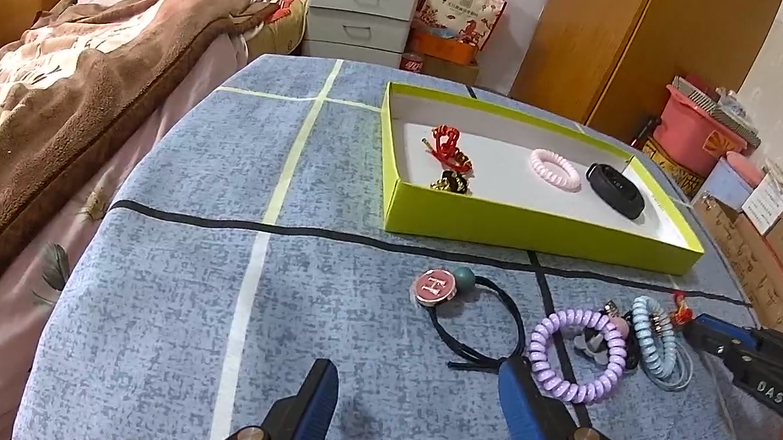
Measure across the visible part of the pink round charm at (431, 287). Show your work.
Real size ≈ 2.0 cm
Edges: (414, 294), (454, 279)
Size in the image = √((454 − 414)² + (294 − 279)²) = 43 px
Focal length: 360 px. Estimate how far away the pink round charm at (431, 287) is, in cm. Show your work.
Distance from the camera = focal length × real size / size in the image = 360 × 2.0 / 43 = 16.7 cm
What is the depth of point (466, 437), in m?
0.134
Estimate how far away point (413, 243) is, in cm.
19.5
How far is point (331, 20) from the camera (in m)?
1.029
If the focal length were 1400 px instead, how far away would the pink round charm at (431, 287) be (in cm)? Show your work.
Distance from the camera = focal length × real size / size in the image = 1400 × 2.0 / 43 = 65.1 cm
